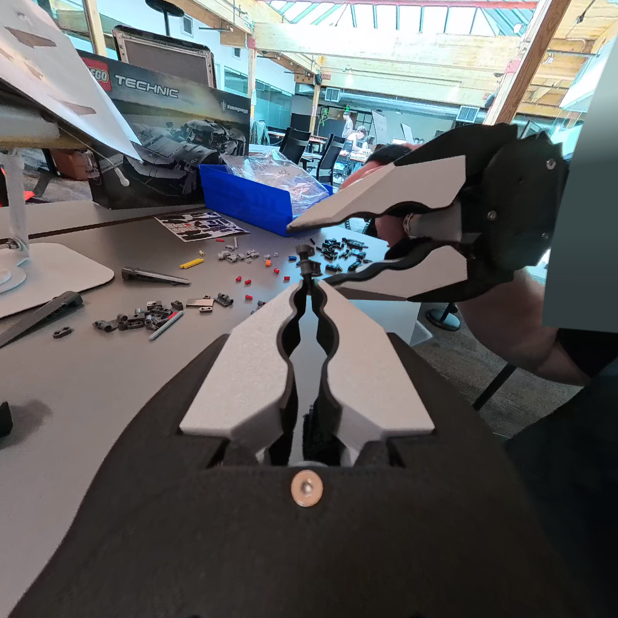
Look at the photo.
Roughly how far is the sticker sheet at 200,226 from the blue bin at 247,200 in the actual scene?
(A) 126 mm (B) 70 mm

(A) 126 mm

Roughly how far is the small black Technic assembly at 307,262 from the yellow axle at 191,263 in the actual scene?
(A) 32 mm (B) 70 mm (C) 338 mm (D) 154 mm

(C) 338 mm

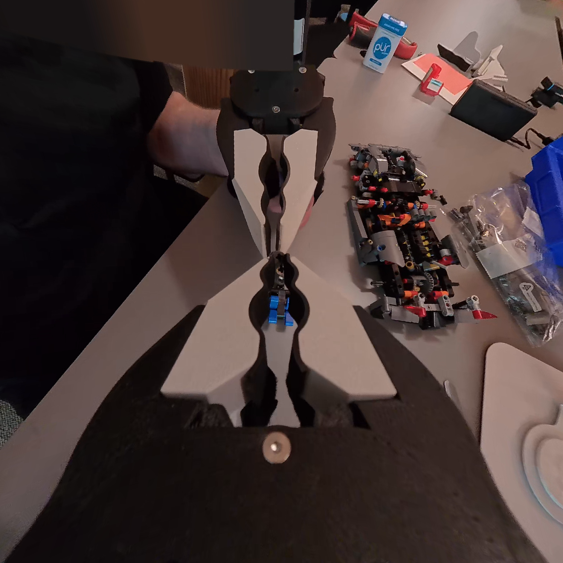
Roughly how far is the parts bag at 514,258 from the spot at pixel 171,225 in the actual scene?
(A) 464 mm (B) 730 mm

(A) 464 mm

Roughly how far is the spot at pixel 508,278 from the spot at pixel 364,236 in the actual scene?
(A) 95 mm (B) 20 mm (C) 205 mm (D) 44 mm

(C) 205 mm

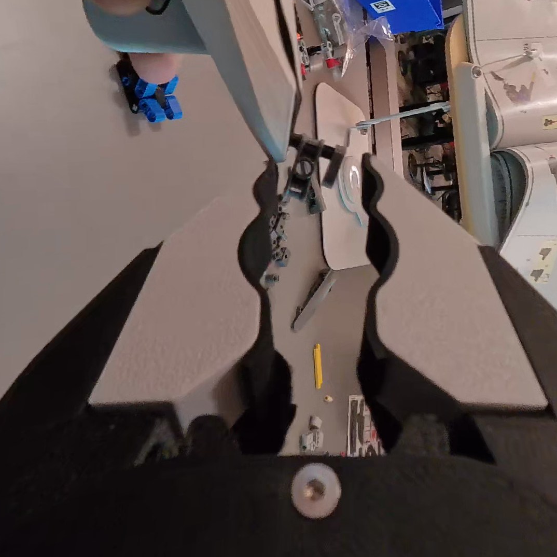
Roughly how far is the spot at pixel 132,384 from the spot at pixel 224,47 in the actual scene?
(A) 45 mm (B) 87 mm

(B) 87 mm

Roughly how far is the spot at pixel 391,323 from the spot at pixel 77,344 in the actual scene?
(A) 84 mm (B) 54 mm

(B) 54 mm

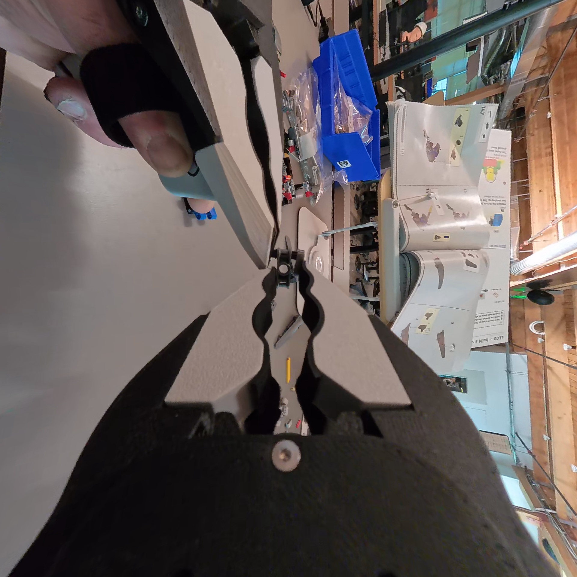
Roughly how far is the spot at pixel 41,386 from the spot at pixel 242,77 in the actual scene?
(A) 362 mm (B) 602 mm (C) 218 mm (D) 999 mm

(C) 218 mm

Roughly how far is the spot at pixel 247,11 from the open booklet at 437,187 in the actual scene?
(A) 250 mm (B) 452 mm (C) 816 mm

(B) 452 mm

